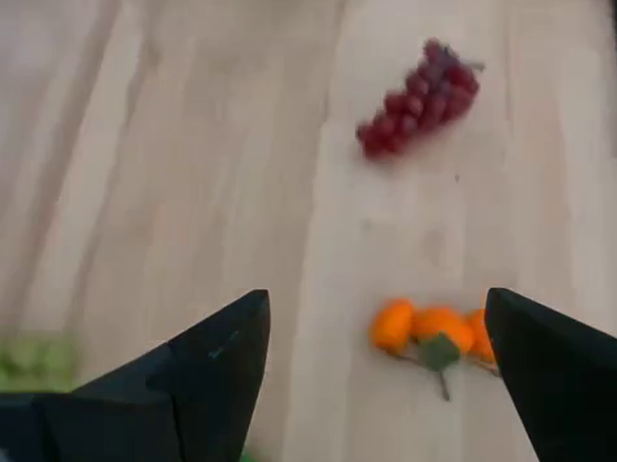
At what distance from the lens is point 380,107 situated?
415mm

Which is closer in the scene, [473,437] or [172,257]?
[473,437]

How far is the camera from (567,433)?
71 millimetres

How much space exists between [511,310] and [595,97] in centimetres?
42.9

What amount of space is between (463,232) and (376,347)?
12.9 cm

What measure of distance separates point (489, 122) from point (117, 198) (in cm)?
36.2

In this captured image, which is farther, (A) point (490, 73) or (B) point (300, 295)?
(A) point (490, 73)

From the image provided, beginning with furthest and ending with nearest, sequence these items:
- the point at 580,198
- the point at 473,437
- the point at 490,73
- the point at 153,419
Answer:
the point at 490,73 > the point at 580,198 > the point at 473,437 > the point at 153,419

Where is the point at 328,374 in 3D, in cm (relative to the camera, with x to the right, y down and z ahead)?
(1.6, 11.7, 34.3)

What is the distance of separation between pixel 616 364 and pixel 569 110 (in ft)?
1.40

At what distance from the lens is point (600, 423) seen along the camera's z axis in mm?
63

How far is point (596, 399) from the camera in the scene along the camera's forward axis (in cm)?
6.3

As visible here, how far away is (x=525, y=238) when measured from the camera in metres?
0.37

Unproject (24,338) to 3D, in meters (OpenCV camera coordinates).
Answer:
(-0.237, 0.090, 0.366)

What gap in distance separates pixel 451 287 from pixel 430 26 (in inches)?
11.03

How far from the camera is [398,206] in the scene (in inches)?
15.09

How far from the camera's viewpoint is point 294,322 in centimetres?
35.7

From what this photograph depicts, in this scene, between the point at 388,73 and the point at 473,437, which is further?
the point at 388,73

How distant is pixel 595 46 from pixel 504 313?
18.58 inches

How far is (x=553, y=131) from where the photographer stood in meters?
0.40

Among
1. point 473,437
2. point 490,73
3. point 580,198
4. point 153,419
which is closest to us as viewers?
point 153,419

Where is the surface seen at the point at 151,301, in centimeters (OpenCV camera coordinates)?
(-13.4, 6.0, 37.0)

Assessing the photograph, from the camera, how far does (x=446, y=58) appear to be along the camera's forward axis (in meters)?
0.38
